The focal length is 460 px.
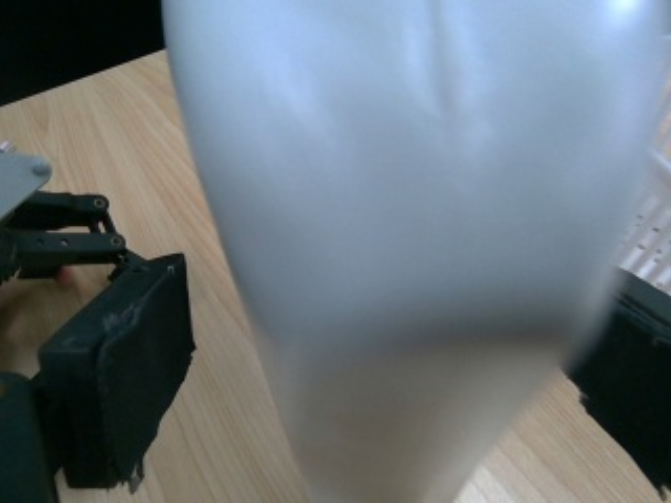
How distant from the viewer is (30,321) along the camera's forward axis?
0.841 feet

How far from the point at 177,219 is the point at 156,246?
0.025 meters

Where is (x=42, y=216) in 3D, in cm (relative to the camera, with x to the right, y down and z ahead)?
(-14.0, -1.7, 21.5)

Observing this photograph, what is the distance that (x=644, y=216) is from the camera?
0.184 meters

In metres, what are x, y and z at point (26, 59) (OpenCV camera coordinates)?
(-0.682, -0.424, 0.987)

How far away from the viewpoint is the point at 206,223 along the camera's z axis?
0.972ft

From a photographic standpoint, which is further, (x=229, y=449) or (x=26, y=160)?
(x=229, y=449)

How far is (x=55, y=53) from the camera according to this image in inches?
40.21

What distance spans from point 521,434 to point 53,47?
121.3 centimetres

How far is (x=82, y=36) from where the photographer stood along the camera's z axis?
103.9 cm

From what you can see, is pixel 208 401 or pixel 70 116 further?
pixel 70 116

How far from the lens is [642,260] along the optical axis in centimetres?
19.4

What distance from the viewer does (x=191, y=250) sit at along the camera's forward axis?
11.13 inches

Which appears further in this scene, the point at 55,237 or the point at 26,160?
the point at 55,237

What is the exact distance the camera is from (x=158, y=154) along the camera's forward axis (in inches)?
13.62

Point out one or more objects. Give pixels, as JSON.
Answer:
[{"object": "bottle", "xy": [409, 229]}]

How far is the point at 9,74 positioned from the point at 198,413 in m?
1.107

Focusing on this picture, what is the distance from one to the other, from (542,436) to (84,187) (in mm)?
327
